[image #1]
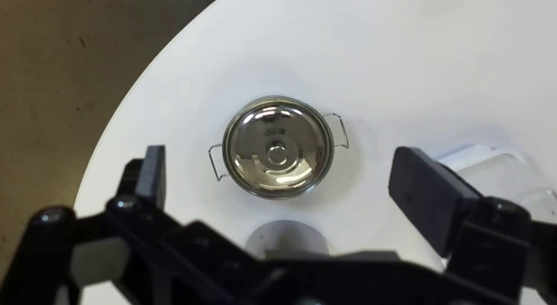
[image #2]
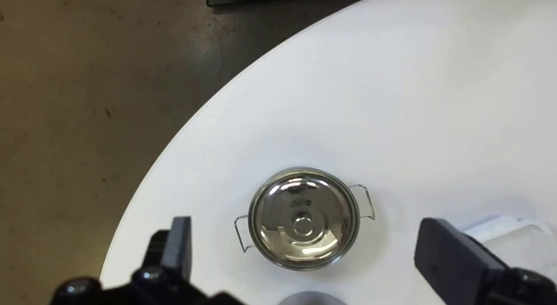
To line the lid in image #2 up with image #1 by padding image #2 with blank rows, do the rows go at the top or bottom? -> Bottom
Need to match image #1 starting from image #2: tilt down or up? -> Down
